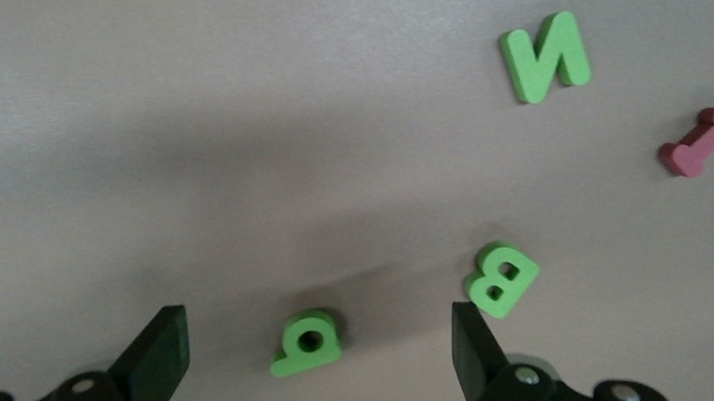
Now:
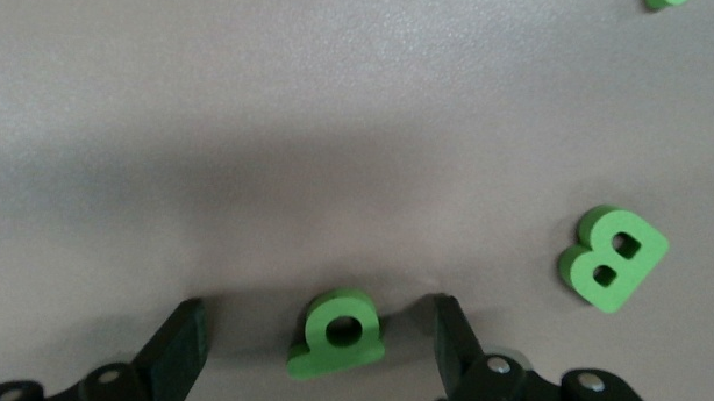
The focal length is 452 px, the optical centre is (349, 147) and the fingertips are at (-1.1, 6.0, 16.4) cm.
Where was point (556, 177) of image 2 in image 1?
[459, 223]
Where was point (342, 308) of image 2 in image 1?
[308, 325]
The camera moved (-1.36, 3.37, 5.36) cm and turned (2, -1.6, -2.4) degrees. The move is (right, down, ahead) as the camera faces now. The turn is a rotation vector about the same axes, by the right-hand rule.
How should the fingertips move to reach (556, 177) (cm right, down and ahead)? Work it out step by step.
In image 1: (459, 223)
Lens distortion: small
Corrected for the turn = (459, 223) rotated by (-2, 1.6, 2.4) degrees = (470, 245)
Parallax in x = 470 − 556 = -86 px
Pixels from centre = 470 − 349 = 121 px
Depth = (focal length × move right − pixels from centre × move ahead) / parallax = (452 × (-1.36) − 121 × 5.36) / (-86) = (-614.72 − 648.56) / (-86) = -1263.28 / (-86) = 14.7 cm
Right of the camera = (x − centre x) × depth / focal length = (556 − 349) × 14.7 / 452 = 6.7 cm
Down from the camera = (y − centre y) × depth / focal length = (177 − 147) × 14.7 / 452 = 1.0 cm
From the fingertips = (right, down, depth) − fingertips = (6.7, 1.0, 14.7) − (-1.1, 6.0, 16.4) = (7.8, -5.0, -1.7) cm
Between the fingers? no
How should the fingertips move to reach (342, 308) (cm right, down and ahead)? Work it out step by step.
In image 1: (308, 325)
Lens distortion: small
Corrected for the turn = (308, 325) rotated by (-2, 1.6, 2.4) degrees = (312, 341)
Parallax in y = 341 − 308 = 33 px
Pixels from centre = 341 − 147 = 194 px
Depth = (focal length × move down − pixels from centre × move ahead) / parallax = (452 × 3.37 − 194 × 5.36) / 33 = (1523.24 − 1039.84) / 33 = 483.4 / 33 = 14.6 cm
Right of the camera = (x − centre x) × depth / focal length = (342 − 349) × 14.6 / 452 = -0.2 cm
Down from the camera = (y − centre y) × depth / focal length = (308 − 147) × 14.6 / 452 = 5.2 cm
From the fingertips = (right, down, depth) − fingertips = (-0.2, 5.2, 14.6) − (-1.1, 6.0, 16.4) = (0.9, -0.8, -1.8) cm
Between the fingers? yes
